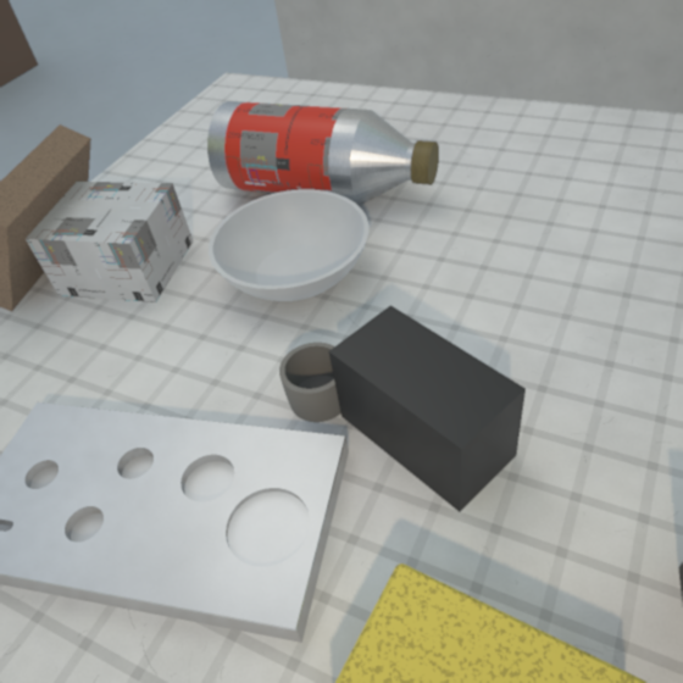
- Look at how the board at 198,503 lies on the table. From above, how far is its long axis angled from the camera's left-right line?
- 12°.
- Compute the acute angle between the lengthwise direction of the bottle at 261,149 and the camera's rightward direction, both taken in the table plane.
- 21°.
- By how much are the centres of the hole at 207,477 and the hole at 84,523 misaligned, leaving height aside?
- 6 cm.
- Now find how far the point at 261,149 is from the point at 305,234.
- 7 cm.
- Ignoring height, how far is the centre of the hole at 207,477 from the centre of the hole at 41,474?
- 9 cm.
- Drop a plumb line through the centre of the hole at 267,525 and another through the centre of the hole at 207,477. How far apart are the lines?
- 4 cm.
